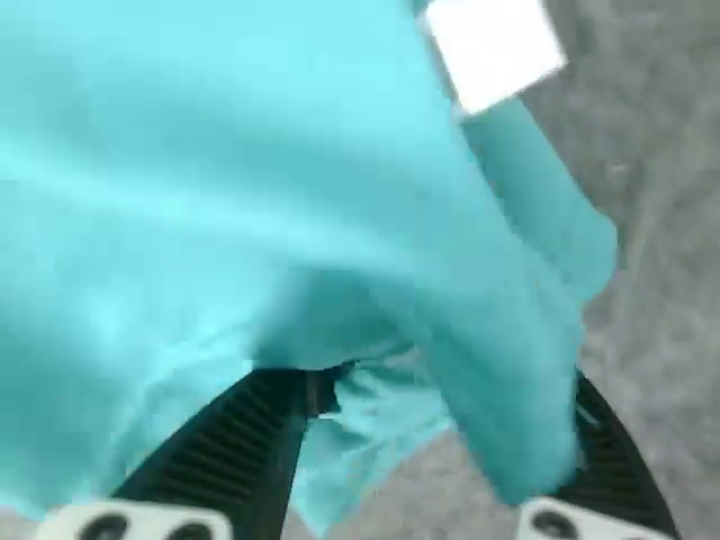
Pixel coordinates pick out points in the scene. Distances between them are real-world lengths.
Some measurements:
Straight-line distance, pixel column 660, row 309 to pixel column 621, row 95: 5.7 centimeters.
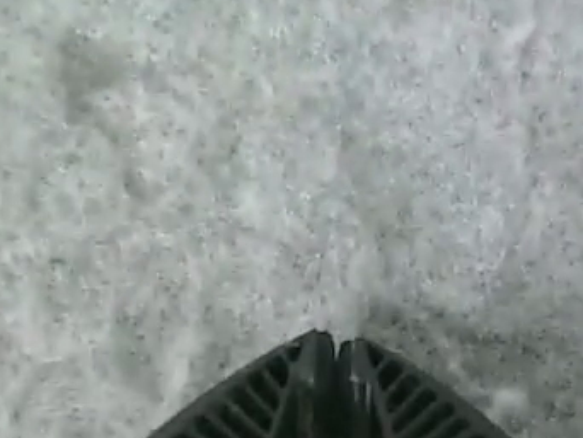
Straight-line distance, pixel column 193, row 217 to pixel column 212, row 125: 1.7 centimeters.
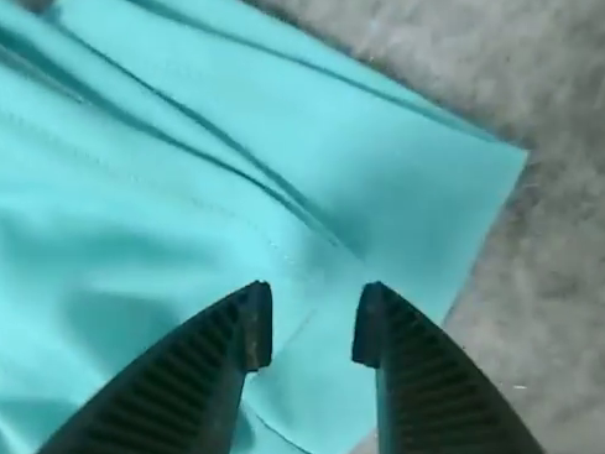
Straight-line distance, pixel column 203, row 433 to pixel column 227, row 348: 2.1 centimeters.
